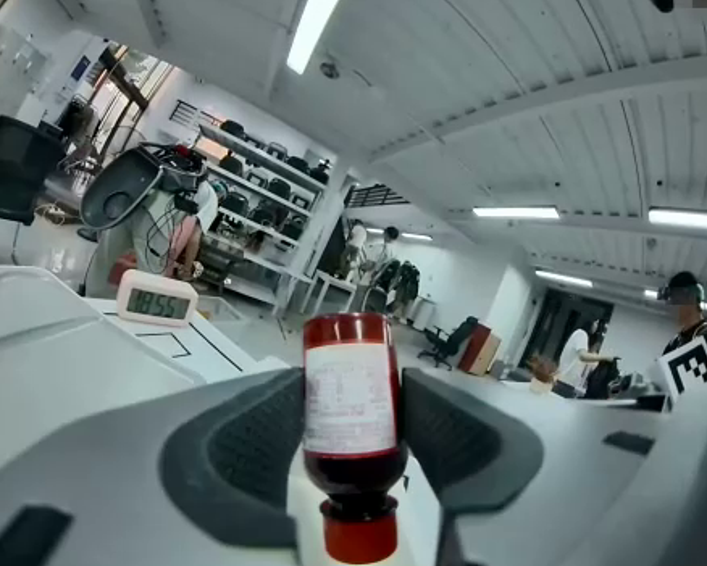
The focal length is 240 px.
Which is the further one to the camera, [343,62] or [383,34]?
[343,62]

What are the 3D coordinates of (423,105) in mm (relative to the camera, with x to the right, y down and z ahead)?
(755, -1855, 2105)

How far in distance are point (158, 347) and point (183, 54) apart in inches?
166.81

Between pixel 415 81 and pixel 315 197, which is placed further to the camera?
pixel 315 197

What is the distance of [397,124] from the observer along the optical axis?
2617 millimetres

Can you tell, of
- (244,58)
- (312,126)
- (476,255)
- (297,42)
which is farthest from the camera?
(476,255)

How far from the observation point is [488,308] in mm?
4531

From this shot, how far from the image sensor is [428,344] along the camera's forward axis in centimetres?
490.2

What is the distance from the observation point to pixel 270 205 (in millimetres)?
3030

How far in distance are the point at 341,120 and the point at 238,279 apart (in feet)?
8.805

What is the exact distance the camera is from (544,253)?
437.3cm

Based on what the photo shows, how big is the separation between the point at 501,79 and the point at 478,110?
0.446m

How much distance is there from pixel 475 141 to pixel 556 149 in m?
0.877

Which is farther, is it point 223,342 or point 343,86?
point 343,86

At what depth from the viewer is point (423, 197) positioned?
169.15 inches

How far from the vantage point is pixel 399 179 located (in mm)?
3980

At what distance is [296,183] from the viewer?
3.181 m

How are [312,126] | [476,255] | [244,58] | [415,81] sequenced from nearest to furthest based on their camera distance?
[415,81] < [244,58] < [312,126] < [476,255]

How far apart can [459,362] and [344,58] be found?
5184mm

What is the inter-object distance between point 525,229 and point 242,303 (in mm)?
4722

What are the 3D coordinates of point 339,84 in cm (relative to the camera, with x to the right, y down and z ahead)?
(-15.4, -225.1, 222.4)

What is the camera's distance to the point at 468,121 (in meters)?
1.932

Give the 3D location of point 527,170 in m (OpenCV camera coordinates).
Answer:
(2.055, -1.274, 2.307)
